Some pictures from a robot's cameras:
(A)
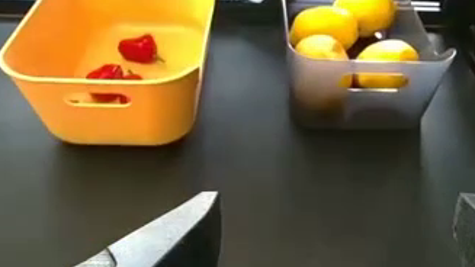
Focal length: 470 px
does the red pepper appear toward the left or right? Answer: left
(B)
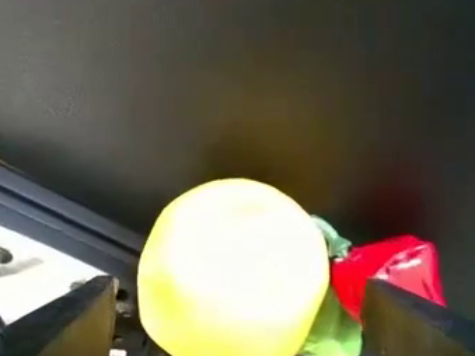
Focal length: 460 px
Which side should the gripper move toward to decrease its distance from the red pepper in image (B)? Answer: right
